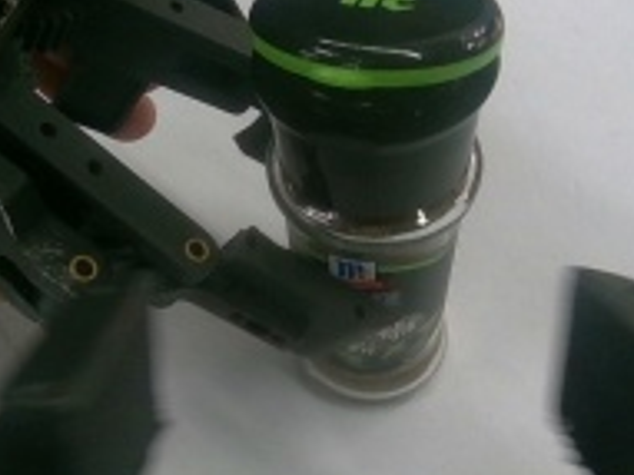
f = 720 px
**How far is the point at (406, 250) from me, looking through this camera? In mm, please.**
137 mm

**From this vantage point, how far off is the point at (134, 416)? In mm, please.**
80 mm

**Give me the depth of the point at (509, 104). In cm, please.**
25.8 cm

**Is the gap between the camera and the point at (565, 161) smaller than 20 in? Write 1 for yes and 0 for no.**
1

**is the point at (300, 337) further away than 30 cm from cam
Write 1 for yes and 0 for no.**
0

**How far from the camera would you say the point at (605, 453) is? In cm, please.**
8.6 cm

